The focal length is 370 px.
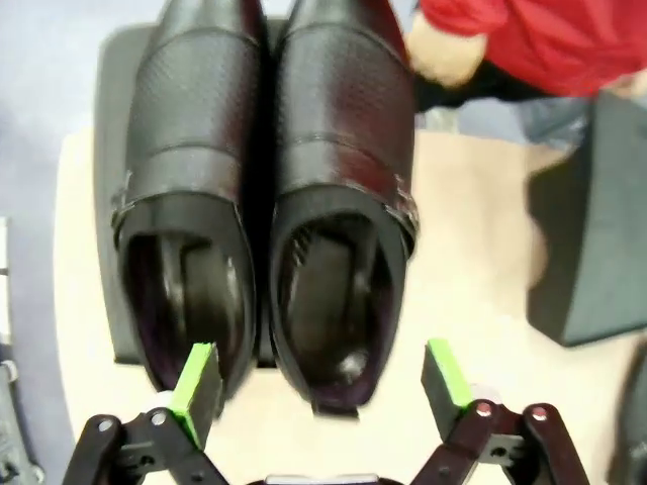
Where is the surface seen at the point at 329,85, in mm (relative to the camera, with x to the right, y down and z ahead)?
(3, -72, 151)

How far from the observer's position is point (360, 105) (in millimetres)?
151

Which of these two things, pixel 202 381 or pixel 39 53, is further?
pixel 39 53

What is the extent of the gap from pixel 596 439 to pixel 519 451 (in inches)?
19.50

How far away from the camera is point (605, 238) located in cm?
27.1

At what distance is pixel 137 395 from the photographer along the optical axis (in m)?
0.301

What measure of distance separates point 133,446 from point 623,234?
40.2 cm

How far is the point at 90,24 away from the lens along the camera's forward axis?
3.789 ft

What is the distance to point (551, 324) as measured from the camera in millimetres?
313

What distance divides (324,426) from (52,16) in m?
1.978

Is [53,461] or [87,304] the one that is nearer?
[87,304]

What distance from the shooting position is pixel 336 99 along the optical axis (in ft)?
0.493

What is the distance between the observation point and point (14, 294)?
1097mm

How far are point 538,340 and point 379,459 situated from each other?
0.219 m

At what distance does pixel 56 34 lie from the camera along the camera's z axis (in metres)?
1.134

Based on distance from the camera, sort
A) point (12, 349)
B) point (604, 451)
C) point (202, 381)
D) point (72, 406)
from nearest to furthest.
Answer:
point (202, 381) < point (72, 406) < point (604, 451) < point (12, 349)

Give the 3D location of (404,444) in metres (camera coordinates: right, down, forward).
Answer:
(0.085, 0.203, 0.336)

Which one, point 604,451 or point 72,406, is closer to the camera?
point 72,406

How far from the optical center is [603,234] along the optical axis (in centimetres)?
26.9

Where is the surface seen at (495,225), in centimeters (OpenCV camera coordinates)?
(17.9, -2.3, 35.0)

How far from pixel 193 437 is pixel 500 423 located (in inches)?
3.64

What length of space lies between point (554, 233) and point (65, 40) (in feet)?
6.020

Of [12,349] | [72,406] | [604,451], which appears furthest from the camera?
[12,349]
